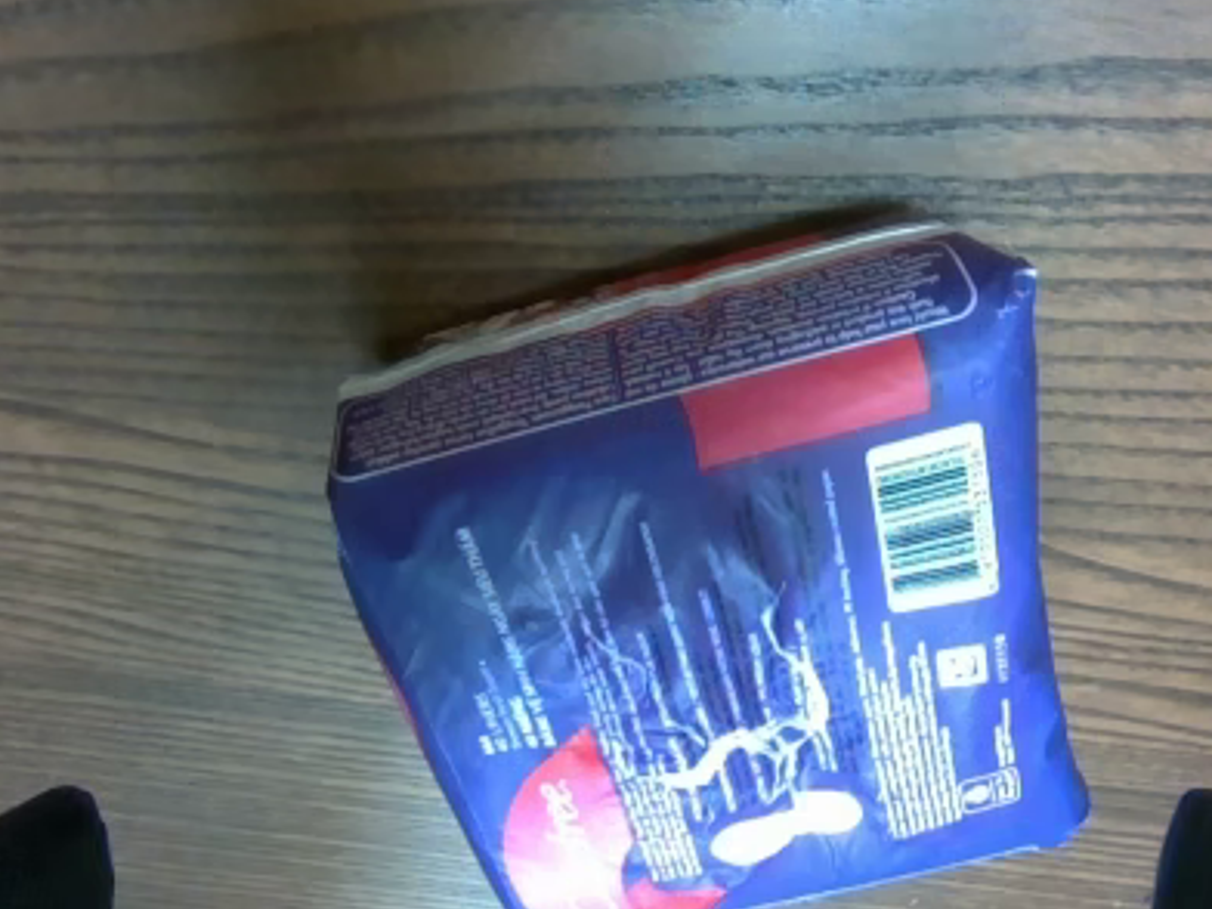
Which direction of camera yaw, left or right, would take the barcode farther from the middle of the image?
Left.
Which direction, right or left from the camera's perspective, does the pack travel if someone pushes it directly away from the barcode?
Left.
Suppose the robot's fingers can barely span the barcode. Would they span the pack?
No.
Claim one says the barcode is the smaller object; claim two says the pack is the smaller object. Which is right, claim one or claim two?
Claim one.
